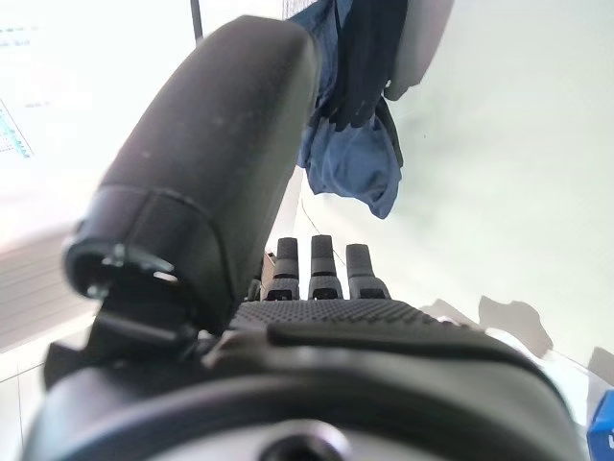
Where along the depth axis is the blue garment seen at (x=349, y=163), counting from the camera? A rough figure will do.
37cm.
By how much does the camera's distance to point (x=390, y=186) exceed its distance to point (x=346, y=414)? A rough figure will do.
32cm.
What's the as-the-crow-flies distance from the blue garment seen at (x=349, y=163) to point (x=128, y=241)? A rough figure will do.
35cm.
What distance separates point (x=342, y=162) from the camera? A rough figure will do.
37cm.
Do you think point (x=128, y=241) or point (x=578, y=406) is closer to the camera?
Point (x=128, y=241).
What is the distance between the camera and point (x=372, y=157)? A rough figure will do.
36cm.
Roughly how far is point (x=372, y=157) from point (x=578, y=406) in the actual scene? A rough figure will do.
36cm.
